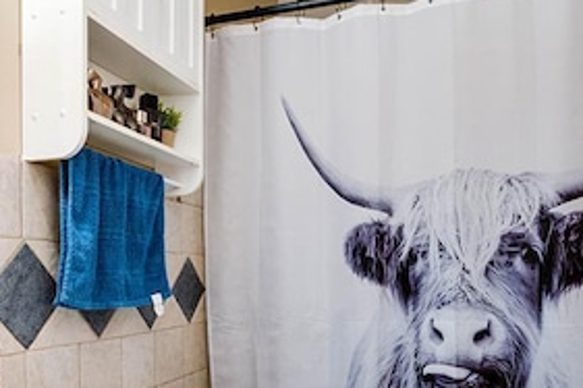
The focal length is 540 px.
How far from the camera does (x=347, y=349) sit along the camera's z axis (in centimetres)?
155

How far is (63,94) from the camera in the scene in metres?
1.07

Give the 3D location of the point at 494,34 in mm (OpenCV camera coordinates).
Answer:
(539, -408, 1559)

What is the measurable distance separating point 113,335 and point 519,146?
1154 millimetres

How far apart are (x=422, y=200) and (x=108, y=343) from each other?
3.00 feet

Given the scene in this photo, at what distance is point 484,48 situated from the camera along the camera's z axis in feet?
5.13

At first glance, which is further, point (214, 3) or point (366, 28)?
point (214, 3)

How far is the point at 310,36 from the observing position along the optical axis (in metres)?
1.73

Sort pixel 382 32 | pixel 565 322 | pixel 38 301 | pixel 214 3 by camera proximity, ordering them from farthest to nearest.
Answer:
pixel 214 3 > pixel 382 32 > pixel 565 322 > pixel 38 301

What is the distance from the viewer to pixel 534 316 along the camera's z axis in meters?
1.41

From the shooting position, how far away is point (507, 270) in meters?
1.44

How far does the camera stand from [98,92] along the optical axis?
3.86 ft

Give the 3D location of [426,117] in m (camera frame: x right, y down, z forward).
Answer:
(0.37, -0.20, 1.58)

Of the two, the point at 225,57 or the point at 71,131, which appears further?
the point at 225,57

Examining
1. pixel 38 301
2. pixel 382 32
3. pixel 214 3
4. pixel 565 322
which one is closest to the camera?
pixel 38 301

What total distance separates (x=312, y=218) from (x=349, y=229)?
0.12m

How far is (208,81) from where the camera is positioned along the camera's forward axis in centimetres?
181

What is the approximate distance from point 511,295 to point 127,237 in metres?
0.99

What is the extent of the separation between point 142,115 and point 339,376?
904mm

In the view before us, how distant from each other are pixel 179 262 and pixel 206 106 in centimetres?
52

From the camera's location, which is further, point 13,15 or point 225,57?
point 225,57

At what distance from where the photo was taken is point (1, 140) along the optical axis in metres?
1.04

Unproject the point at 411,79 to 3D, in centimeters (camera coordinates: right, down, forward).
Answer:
(33, -30, 161)
